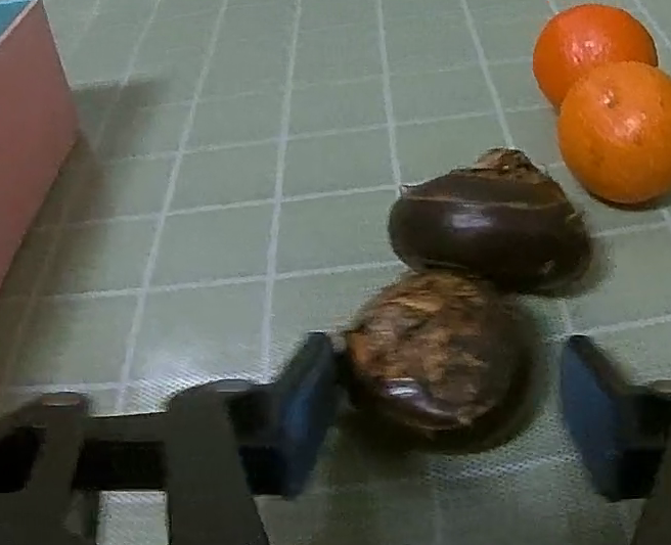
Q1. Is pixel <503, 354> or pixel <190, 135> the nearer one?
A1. pixel <503, 354>

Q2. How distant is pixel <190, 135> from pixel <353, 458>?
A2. 15.4 cm

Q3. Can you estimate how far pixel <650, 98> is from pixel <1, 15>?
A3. 22.6 cm

